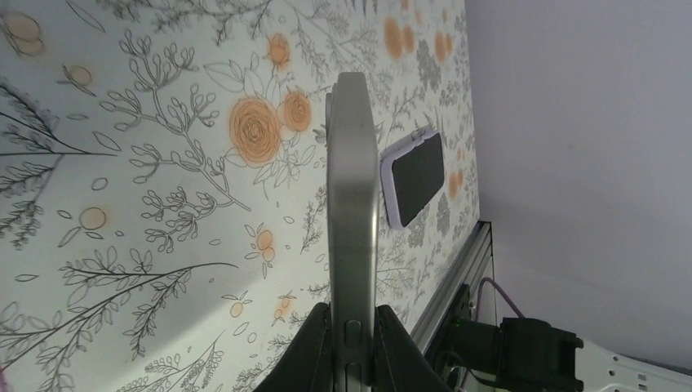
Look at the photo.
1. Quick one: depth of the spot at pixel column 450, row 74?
Looks like 51.2cm.
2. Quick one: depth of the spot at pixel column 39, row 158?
Looks like 12.4cm.
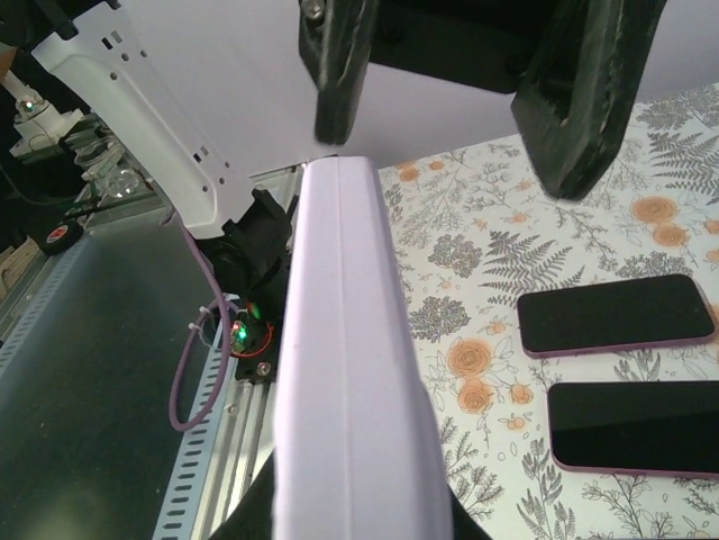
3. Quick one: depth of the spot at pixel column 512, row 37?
Looks like 14.3cm.
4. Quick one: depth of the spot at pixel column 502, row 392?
Looks like 41.5cm.
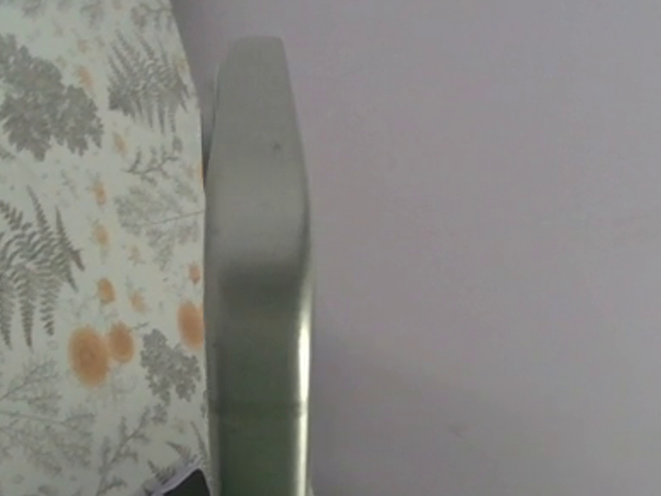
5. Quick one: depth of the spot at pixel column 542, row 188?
Looks like 74.3cm.
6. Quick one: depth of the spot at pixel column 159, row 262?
Looks like 60.5cm.
